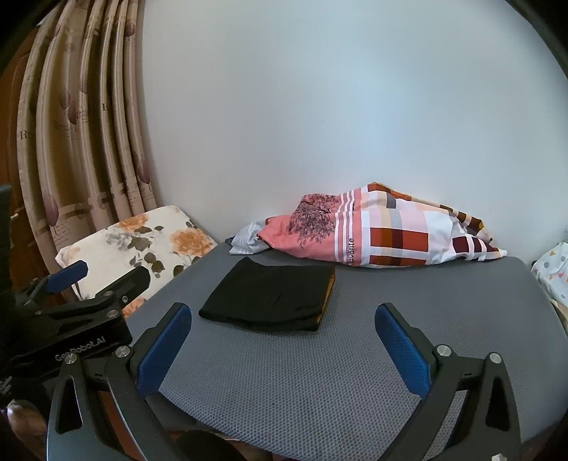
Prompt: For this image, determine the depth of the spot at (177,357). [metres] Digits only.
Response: 0.371

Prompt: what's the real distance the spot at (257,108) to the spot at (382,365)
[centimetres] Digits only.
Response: 82.8

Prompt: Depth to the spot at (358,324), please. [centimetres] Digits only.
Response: 40.7

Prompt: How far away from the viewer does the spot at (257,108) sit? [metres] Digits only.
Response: 0.679

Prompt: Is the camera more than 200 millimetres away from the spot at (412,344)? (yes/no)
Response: No

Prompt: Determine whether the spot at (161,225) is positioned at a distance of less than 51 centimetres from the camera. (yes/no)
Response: No

